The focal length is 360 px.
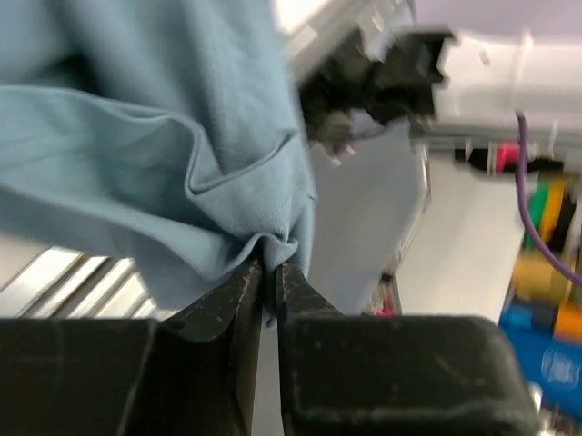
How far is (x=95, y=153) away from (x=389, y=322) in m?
0.223

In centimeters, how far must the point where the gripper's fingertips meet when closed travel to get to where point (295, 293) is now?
5.3

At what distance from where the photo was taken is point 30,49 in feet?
0.675

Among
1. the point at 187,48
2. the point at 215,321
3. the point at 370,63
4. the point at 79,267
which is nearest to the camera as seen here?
the point at 215,321

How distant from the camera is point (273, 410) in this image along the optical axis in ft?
1.455

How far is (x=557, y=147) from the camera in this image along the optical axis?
0.558 metres

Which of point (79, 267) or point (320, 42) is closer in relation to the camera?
point (79, 267)

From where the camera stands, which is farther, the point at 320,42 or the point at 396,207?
the point at 396,207

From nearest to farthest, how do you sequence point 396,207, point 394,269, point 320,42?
point 320,42
point 396,207
point 394,269

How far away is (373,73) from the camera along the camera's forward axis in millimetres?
391

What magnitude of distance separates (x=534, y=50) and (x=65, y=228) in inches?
15.67

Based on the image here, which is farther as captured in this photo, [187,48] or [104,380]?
[187,48]

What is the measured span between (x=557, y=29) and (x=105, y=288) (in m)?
0.705

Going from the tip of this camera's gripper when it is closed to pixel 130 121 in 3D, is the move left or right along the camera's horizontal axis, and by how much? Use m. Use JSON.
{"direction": "left", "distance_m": 0.080}

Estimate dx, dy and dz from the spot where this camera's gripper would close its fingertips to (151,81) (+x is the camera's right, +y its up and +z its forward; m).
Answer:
(-0.077, 0.103, 0.070)

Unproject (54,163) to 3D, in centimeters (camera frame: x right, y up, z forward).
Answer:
(-13.5, 3.4, 20.8)

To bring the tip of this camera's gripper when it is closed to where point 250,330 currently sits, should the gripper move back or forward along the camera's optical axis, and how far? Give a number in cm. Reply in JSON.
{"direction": "back", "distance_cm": 3.9}

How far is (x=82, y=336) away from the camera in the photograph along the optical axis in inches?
1.33

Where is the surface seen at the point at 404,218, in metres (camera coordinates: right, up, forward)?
(0.282, 0.007, 0.836)

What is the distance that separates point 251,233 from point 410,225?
0.813 meters

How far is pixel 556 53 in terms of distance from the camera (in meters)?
0.302

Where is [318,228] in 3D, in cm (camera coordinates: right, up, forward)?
(5.1, -1.0, 52.9)

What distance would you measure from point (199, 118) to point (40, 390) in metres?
0.213

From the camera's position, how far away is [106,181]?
8.55 inches

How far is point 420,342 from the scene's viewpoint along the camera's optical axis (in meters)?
0.033

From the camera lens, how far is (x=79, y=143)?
212 millimetres

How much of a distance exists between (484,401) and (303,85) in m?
0.427
